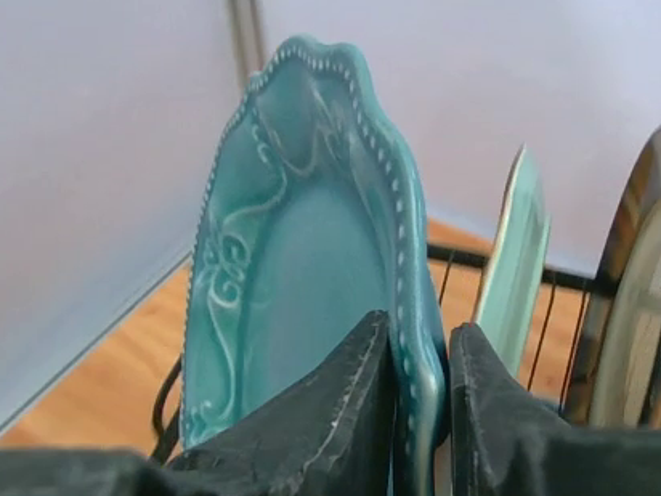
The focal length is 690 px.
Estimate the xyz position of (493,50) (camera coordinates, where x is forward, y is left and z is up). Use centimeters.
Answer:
(66.7, -16.2, 19.6)

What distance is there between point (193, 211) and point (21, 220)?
0.745ft

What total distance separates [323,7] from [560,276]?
17.48 inches

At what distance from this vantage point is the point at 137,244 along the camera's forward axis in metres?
0.820

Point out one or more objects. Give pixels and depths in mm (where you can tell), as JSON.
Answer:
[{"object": "pale green plate", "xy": [514, 268], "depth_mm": 283}, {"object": "teal plate", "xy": [297, 251], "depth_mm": 226}, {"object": "black-rimmed plate", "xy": [642, 283]}]

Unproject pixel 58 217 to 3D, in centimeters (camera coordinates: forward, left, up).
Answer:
(71.7, 25.7, 3.0)

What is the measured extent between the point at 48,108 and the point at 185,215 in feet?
0.783

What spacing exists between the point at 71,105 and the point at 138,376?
0.266 metres

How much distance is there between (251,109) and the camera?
0.779 feet

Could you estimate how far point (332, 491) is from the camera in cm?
7.4

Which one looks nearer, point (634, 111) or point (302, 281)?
point (302, 281)

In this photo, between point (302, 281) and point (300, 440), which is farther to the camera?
point (302, 281)

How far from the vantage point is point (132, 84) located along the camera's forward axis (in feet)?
2.393

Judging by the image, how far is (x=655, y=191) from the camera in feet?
1.096

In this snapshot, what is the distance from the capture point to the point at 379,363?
0.115 meters

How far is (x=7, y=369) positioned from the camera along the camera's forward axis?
735 millimetres

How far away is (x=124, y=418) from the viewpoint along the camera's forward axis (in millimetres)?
686

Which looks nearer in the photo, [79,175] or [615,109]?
[615,109]
